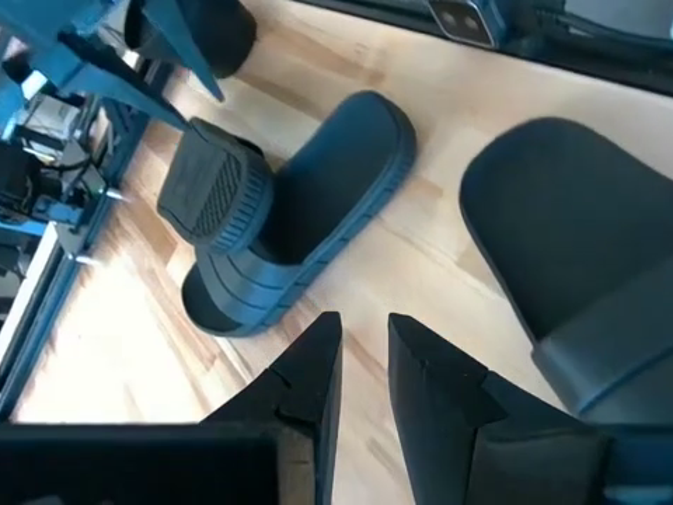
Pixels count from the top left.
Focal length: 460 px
Estimate the distance that separates the surface at x=281, y=373 and the surface at x=84, y=310. Use cm. Round it. Format: JSON
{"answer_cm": 65}
Report the depth value at the surface at x=477, y=114. Use cm. Round it. Format: JSON
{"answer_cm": 30}
Tell me the depth offset from the surface at x=262, y=66 to the surface at x=51, y=389. Use cm. Round it. Format: JSON
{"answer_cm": 16}
Give me the depth of the surface at x=281, y=373. Use cm. Round it. Format: JSON
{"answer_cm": 7}
Which lies at the greater depth: the surface at x=440, y=44 or the surface at x=84, y=310? Format: JSON
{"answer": "surface at x=84, y=310"}
30cm — is the surface at x=73, y=243 closer than that to the camera? Format: JSON
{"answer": false}
